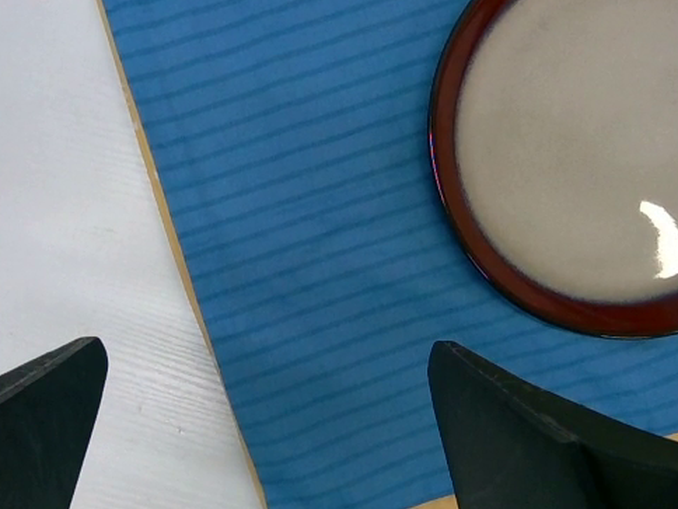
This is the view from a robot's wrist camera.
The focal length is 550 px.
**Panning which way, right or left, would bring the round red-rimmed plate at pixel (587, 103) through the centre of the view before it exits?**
right

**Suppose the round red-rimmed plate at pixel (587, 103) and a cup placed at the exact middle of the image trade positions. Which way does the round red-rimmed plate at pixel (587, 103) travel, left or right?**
left

